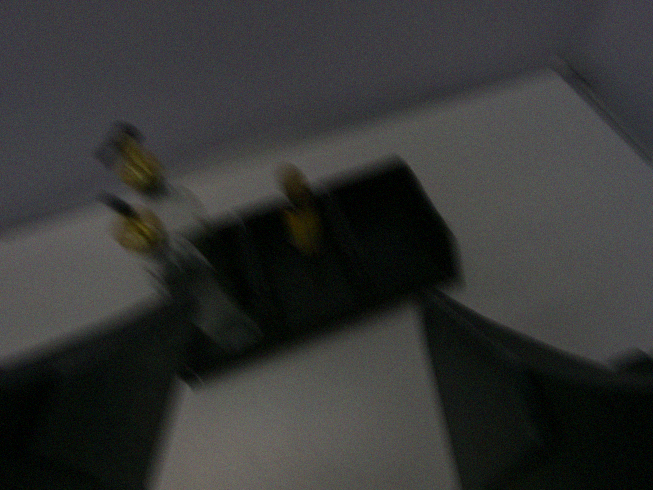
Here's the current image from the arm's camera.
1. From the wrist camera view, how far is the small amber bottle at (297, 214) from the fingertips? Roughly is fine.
35 cm
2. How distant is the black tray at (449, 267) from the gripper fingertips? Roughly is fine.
39 cm
